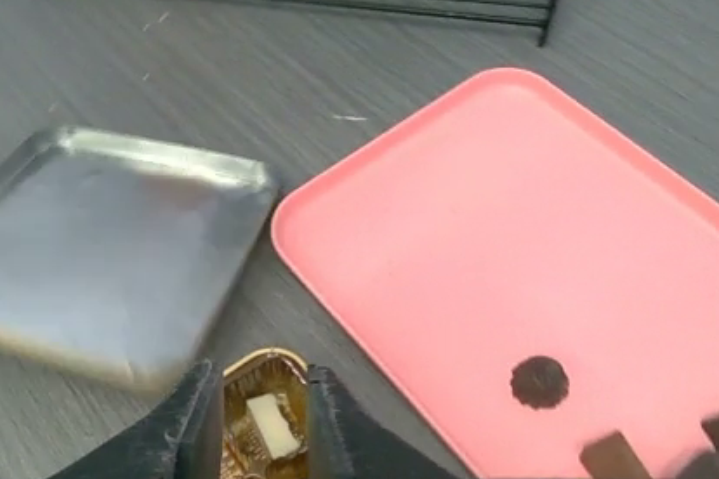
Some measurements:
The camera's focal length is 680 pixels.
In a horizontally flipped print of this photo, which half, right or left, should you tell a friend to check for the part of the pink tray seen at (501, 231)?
Left.
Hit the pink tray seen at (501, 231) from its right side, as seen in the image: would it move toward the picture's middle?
Yes.
